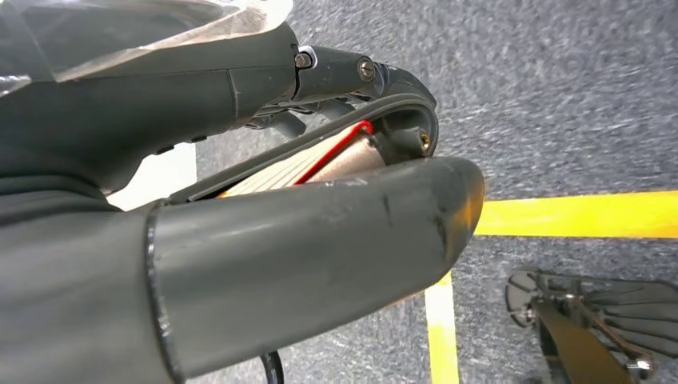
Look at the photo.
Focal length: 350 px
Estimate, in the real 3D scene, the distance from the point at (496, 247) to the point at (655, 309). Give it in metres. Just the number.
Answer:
0.224
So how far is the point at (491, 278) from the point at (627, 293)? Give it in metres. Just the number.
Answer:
0.199
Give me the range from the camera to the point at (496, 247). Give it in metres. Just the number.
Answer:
0.630
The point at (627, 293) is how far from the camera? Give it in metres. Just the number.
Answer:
0.492
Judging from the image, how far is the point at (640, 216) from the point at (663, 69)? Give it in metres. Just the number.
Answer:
0.206
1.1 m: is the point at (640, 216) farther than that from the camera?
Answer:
no
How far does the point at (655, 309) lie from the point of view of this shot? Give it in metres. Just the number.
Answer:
0.469
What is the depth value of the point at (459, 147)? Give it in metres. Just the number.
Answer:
0.673
